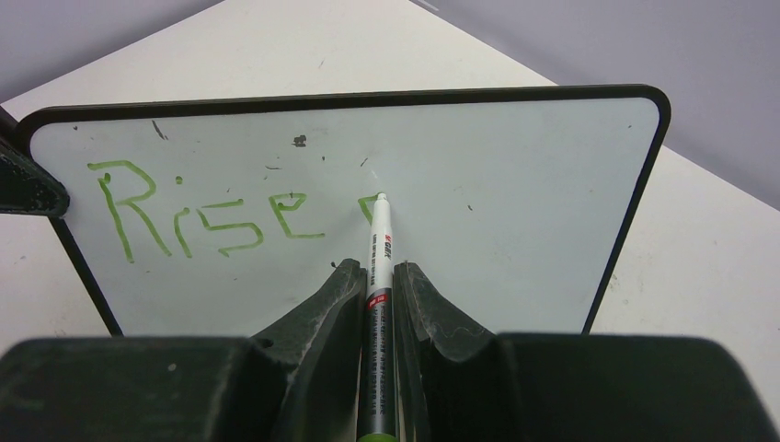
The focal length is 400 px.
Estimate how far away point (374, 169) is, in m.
0.189
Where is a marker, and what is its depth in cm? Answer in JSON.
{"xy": [377, 361], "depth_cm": 10.3}
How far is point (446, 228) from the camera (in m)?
0.211
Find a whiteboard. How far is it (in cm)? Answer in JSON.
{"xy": [223, 188], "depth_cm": 18.4}
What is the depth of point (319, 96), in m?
0.171
